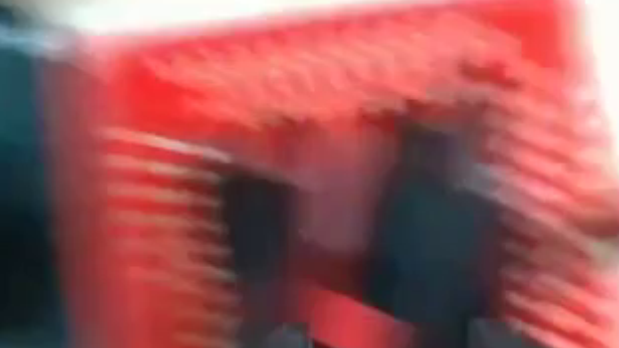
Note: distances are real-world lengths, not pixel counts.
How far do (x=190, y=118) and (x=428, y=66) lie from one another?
5.8 centimetres

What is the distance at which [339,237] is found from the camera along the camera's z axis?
0.495 ft

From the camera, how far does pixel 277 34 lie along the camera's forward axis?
0.149 m

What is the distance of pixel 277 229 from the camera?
0.154 meters

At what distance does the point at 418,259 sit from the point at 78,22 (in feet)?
0.453

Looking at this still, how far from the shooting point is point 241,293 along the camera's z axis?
153mm

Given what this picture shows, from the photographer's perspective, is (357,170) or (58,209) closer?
(357,170)

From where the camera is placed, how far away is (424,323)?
0.147 meters

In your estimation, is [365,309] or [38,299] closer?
[365,309]

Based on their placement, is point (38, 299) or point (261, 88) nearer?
point (261, 88)

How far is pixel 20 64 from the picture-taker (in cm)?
19.4

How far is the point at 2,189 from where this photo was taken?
19.1 centimetres

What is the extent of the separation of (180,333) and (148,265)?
0.018 m

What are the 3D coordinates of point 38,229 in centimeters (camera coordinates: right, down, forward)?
(-7.8, 1.7, 18.9)

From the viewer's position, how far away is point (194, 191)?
160 mm

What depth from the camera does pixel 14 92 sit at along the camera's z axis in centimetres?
19.3

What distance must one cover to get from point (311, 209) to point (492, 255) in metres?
0.044

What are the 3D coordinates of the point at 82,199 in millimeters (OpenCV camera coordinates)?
(-65, 8, 188)

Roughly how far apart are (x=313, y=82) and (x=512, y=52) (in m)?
0.045

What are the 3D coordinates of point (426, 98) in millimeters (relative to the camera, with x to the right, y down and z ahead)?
(27, -17, 150)
